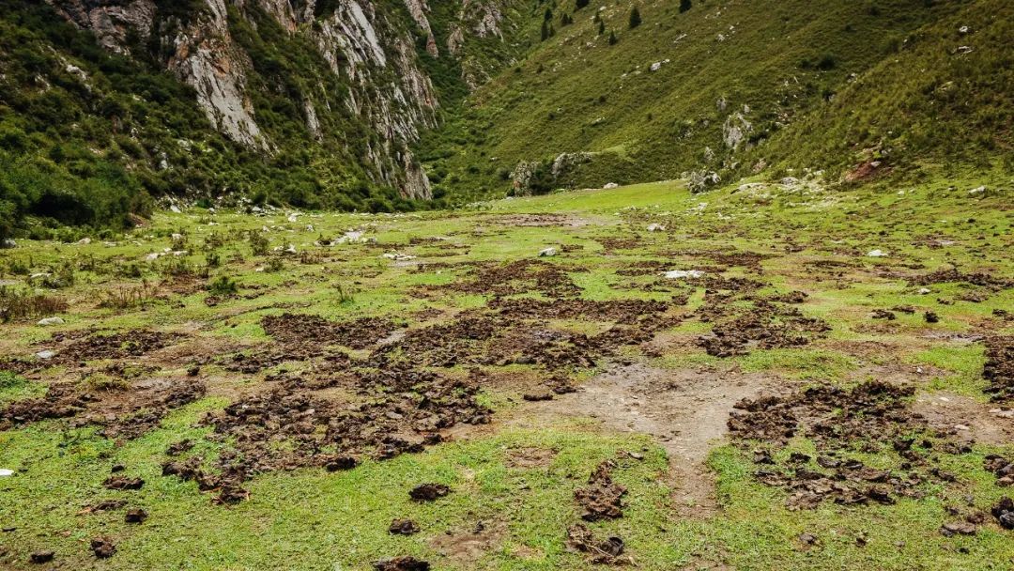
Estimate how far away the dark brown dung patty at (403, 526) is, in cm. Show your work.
Edges: (388, 529), (419, 529)
Physical span ≈ 40.1 cm
Span in pixels = 419 - 388 = 31 px
Focal length ≈ 550 px
Distance = focal length × physical span / span in pixels = 550 × 40.1 / 31 = 711.5 cm
